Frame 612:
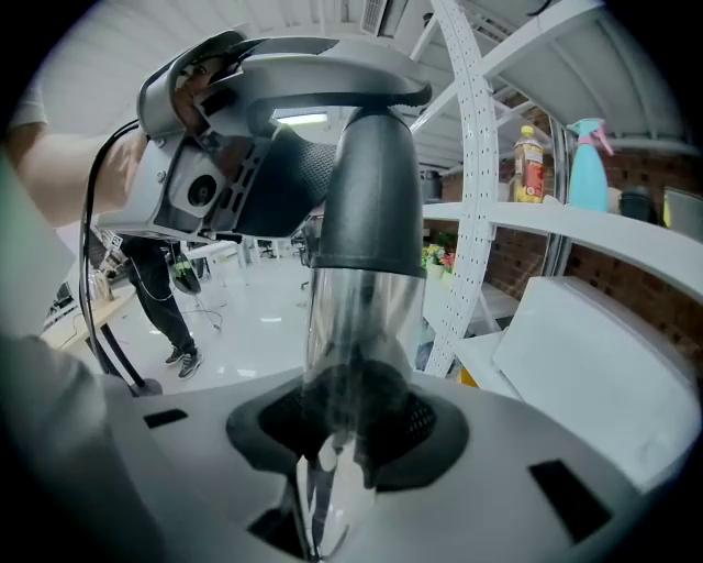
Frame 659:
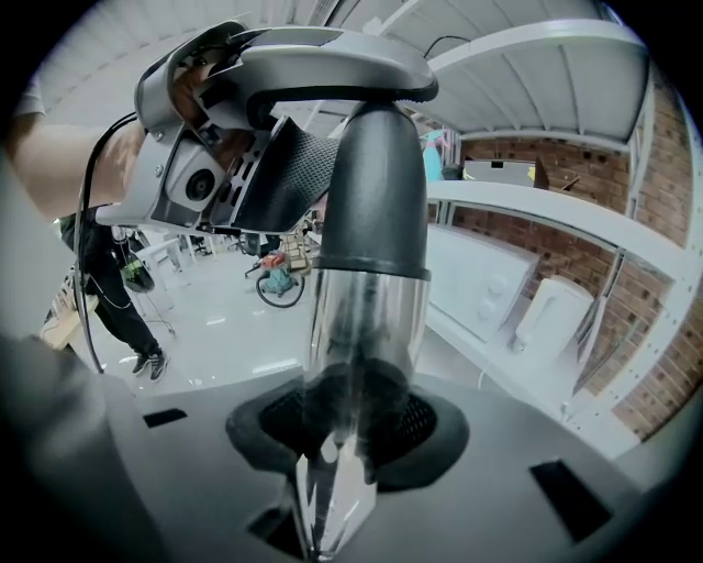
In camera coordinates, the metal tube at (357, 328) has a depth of 2.4 inches.
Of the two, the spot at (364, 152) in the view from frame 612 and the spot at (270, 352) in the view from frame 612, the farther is the spot at (270, 352) in the view from frame 612.
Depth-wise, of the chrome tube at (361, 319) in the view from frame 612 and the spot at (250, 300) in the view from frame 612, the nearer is the chrome tube at (361, 319) in the view from frame 612.
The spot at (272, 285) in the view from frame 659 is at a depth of 70.8 inches.
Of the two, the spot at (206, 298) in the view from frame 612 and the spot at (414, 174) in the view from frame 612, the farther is the spot at (206, 298) in the view from frame 612.
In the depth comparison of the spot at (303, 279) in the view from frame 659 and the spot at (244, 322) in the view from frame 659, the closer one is the spot at (244, 322) in the view from frame 659.
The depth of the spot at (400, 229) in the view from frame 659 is 2.5 inches.
